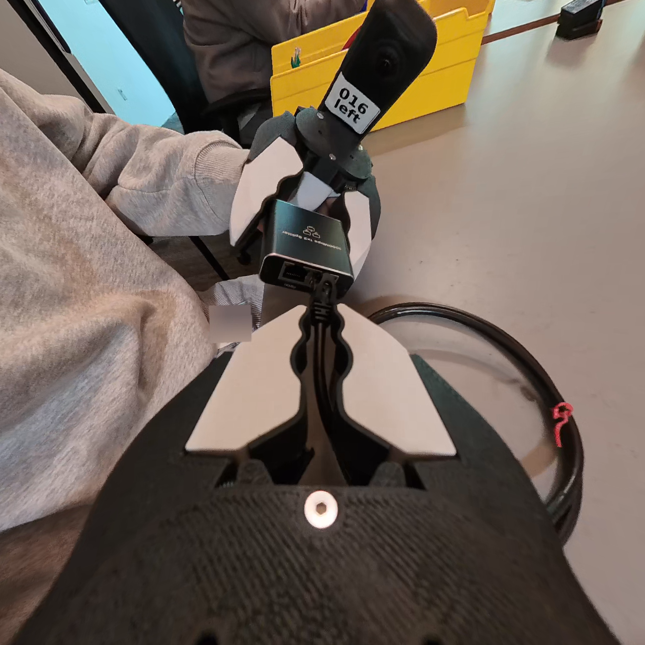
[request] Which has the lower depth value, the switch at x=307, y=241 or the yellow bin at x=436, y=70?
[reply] the switch
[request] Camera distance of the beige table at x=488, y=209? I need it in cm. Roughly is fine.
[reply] 27 cm
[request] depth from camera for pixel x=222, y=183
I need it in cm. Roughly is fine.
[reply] 29 cm
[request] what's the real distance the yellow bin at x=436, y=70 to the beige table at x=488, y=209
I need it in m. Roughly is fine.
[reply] 0.25 m
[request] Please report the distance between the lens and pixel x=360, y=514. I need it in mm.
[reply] 50 mm
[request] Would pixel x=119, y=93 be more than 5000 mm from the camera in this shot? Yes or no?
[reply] no
